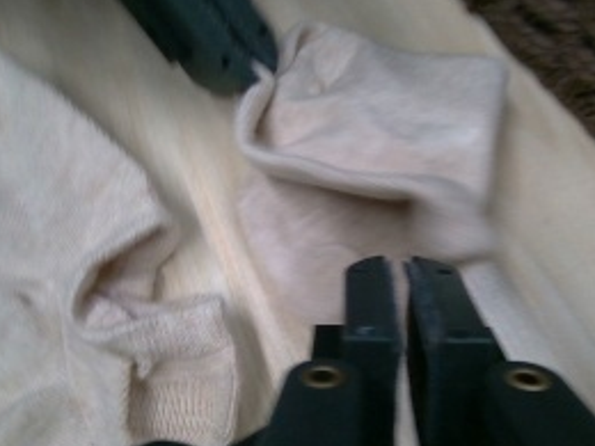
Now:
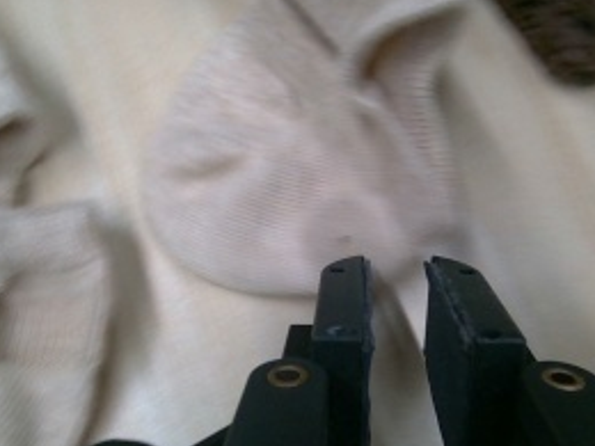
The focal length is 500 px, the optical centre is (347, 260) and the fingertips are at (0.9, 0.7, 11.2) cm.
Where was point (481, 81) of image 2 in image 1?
[547, 163]
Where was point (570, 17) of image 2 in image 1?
out of view
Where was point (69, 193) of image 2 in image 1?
[195, 285]
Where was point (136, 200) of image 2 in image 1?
[252, 290]
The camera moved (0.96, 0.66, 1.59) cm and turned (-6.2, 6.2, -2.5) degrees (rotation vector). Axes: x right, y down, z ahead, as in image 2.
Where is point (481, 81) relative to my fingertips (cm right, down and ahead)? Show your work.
Same point in image 1: (547, 163)
Lens distortion: small
Corrected for the turn = (547, 163) rotated by (6.2, -6.2, 2.5) degrees = (496, 118)
Disparity in y = 118 - 81 = 37 px
Pixels from centre = 118 - 260 = -142 px
Depth = (focal length * move down - pixels from centre * move ahead) / disparity = (500 * 0.66 - (-142) * 1.59) / 37 = (330 - (-225.78)) / 37 = 555.78 / 37 = 15.0 cm
Right of the camera = (x - centre x) * depth / focal length = (481 - 347) * 15.0 / 500 = 4.0 cm
Down from the camera = (y - centre y) * depth / focal length = (81 - 260) * 15.0 / 500 = -5.4 cm
From the fingertips = (right, down, depth) - fingertips = (4.0, -5.4, 15.0) - (0.9, 0.7, 11.2) = (3.1, -6.1, 3.8) cm
Would the fingertips close on that exact spot? no
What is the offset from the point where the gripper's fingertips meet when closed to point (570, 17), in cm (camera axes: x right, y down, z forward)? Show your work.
Same point in image 1: out of view, so can't triangulate
Estimated depth: about 12.6 cm
Right of the camera = (x - centre x) * depth / focal length = (570 - 347) * 12.6 / 500 = 5.6 cm
Down from the camera = (y - centre y) * depth / focal length = (17 - 260) * 12.6 / 500 = -6.1 cm
From the fingertips = (right, down, depth) - fingertips = (5.6, -6.1, 12.6) - (0.9, 0.7, 11.2) = (4.7, -6.8, 1.4) cm
Would the fingertips close on that exact spot? no
